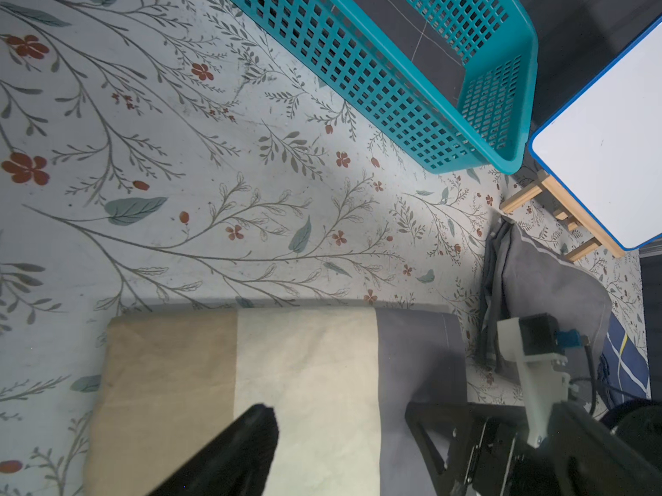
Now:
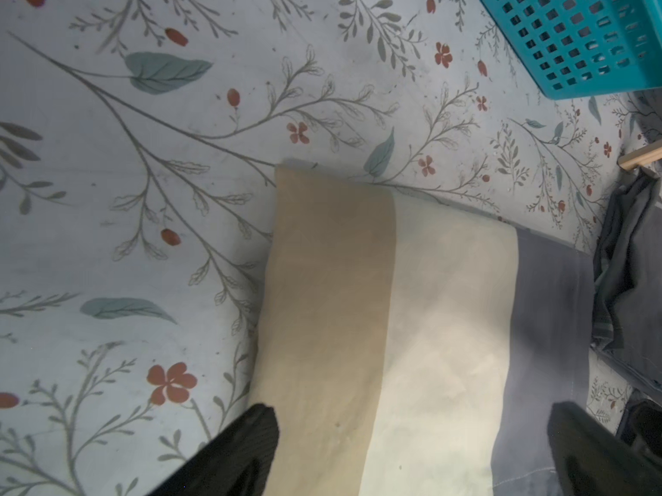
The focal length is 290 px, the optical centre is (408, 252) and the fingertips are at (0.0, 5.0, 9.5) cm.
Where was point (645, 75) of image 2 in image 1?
[477, 158]
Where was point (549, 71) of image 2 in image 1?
[424, 158]
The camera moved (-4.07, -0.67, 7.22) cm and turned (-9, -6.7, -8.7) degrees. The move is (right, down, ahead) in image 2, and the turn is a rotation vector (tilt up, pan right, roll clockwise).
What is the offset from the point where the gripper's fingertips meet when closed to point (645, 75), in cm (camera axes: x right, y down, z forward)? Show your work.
Same point in image 1: (477, 158)
Lens distortion: small
Corrected for the turn = (477, 158) rotated by (9, 6.7, 8.7) degrees = (539, 115)
Parallax in x = 539 - 645 = -106 px
Pixels from centre = 539 - 408 = 131 px
Depth = (focal length * move right - pixels from centre * move ahead) / parallax = (290 * (-4.07) - 131 * 7.22) / (-106) = (-1180.3 - 945.82) / (-106) = -2126.12 / (-106) = 20.1 cm
Right of the camera: about 16.5 cm
Down from the camera: about -11.6 cm
From the fingertips = (right, down, depth) - fingertips = (16.5, -11.6, 20.1) - (0.0, 5.0, 9.5) = (16.5, -16.6, 10.6) cm
If I closed now, would that point be between the fingertips? no
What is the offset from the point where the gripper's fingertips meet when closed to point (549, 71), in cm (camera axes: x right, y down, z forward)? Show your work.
Same point in image 1: (424, 158)
Lens distortion: small
Corrected for the turn = (424, 158) rotated by (9, 6.7, 8.7) degrees = (480, 109)
Parallax in x = 480 - 549 = -69 px
Pixels from centre = 480 - 408 = 72 px
Depth = (focal length * move right - pixels from centre * move ahead) / parallax = (290 * (-4.07) - 72 * 7.22) / (-69) = (-1180.3 - 519.84) / (-69) = -1700.14 / (-69) = 24.6 cm
Right of the camera: about 12.0 cm
Down from the camera: about -14.4 cm
From the fingertips = (right, down, depth) - fingertips = (12.0, -14.4, 24.6) - (0.0, 5.0, 9.5) = (12.0, -19.4, 15.1) cm
If I closed now, would that point be between the fingertips? no
